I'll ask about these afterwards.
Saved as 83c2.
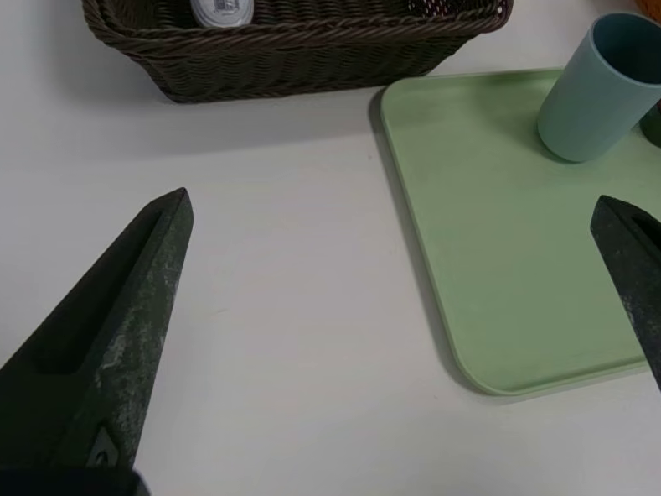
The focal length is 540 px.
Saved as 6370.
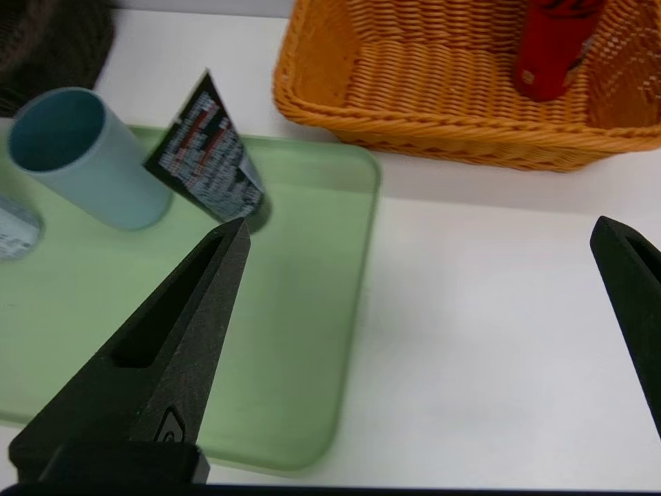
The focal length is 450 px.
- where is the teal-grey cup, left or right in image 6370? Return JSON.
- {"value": "left"}
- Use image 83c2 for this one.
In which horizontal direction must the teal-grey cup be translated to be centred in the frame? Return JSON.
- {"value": "left"}
